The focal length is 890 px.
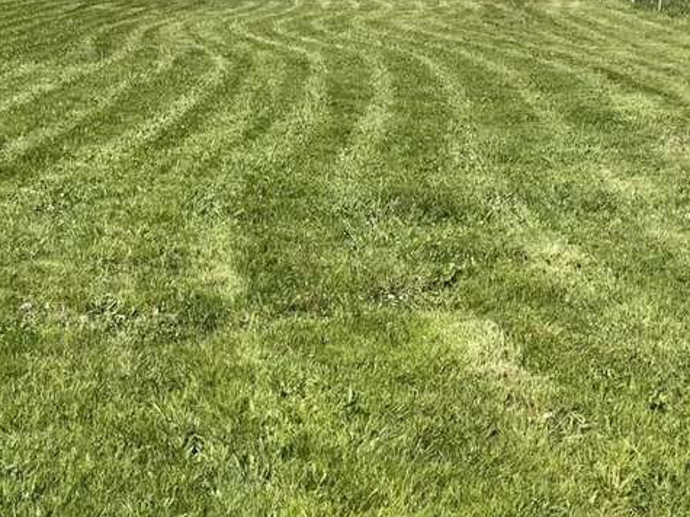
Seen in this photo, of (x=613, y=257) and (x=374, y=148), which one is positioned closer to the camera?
(x=613, y=257)

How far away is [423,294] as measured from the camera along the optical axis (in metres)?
4.43

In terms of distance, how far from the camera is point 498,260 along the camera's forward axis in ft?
16.1

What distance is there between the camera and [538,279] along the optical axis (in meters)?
4.66

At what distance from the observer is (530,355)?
12.4ft

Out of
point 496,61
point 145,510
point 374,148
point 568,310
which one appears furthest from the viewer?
point 496,61

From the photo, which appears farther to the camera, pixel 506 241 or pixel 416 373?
pixel 506 241

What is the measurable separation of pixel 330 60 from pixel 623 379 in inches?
364

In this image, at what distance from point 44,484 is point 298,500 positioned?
0.78 m

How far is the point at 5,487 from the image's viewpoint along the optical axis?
262cm

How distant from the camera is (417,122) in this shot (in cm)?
835

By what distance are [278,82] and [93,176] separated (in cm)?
453

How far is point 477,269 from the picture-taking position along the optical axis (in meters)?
4.78

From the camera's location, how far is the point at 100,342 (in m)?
3.66

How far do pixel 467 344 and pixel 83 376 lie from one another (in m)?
1.59

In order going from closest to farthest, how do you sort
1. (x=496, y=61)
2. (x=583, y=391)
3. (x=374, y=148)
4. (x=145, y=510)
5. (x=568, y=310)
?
1. (x=145, y=510)
2. (x=583, y=391)
3. (x=568, y=310)
4. (x=374, y=148)
5. (x=496, y=61)

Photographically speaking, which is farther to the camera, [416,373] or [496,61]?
[496,61]

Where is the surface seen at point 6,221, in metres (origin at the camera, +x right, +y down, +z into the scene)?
(-2.00, -0.22, 5.10)

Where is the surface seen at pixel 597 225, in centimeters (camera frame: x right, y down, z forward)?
(151, -20, 559)

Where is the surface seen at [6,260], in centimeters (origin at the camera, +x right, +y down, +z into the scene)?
(-176, 1, 449)

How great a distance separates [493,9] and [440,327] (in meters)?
19.1

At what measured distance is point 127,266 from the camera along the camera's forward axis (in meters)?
4.51

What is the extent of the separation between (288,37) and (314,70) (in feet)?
13.2
